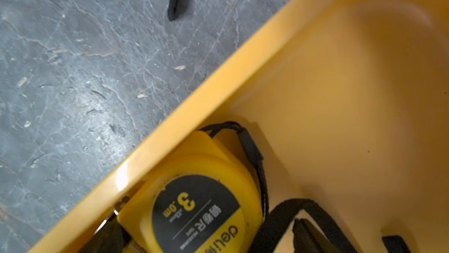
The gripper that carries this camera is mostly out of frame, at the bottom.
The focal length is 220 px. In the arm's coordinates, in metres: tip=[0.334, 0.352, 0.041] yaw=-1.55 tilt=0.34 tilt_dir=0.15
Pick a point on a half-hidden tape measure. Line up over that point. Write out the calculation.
Half-hidden tape measure: at (193, 215)
Going straight down, the gripper lands at: (206, 240)
Offset right in the picture ≈ -0.006 m
Offset up in the picture ≈ 0.010 m
Picture right, in the arm's axes = (cos(yaw), sin(yaw)) = (cos(-1.55), sin(-1.55)) = (0.021, -1.000)
Picture up, in the arm's axes = (-sin(yaw), cos(yaw)) = (1.000, 0.021)
Move = offset right × picture right + offset up × picture up = -0.006 × (0.021, -1.000) + 0.010 × (1.000, 0.021) = (0.010, 0.006) m
Target = tip + move = (0.334, 0.352) + (0.010, 0.006) = (0.344, 0.358) m
Length of the move = √(0.010² + 0.006²) = 0.012 m
Lined up already (within 0.02 m)? 0.012 < 0.02, so yes
